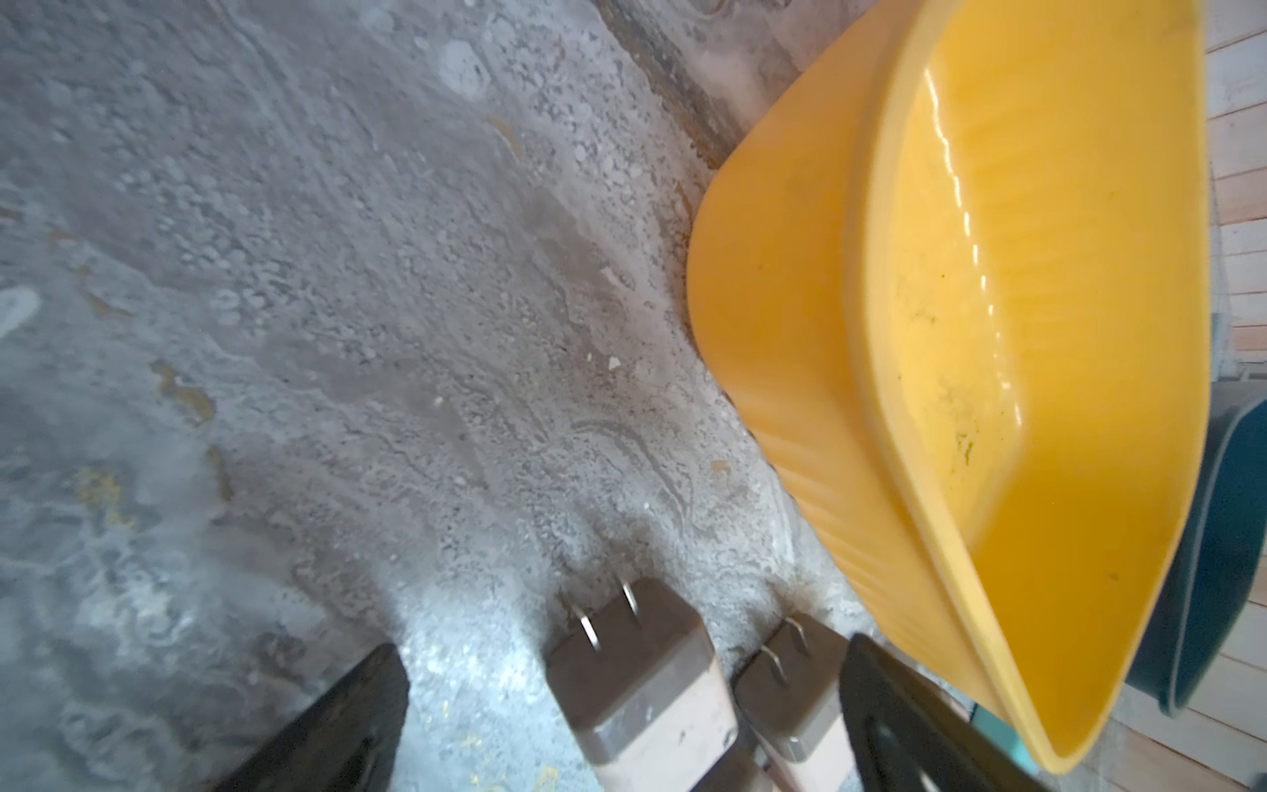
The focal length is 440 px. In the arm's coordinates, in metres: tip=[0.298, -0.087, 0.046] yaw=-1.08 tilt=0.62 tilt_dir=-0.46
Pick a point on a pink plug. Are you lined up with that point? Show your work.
Pink plug: pixel (641, 685)
Spot straight below the gripper: (564, 588)
Offset right in the image ≈ 0.009 m
Offset up in the image ≈ -0.013 m
Image right, in the arm's axes = (cos(yaw), sin(yaw)) = (cos(-1.08), sin(-1.08)) = (0.471, -0.882)
Image up, in the arm's axes = (-sin(yaw), cos(yaw)) = (0.882, 0.471)
Move = offset right × image right + offset up × image up = 0.009 × (0.471, -0.882) + (-0.013) × (0.882, 0.471) = (-0.007, -0.014) m
Goal = tip + move = (0.298, -0.087) + (-0.007, -0.014) = (0.291, -0.101) m
Distance to move = √((-0.007)² + (-0.014)²) = 0.016 m
Lined up (within 0.02 m)? 0.016 < 0.02, so yes
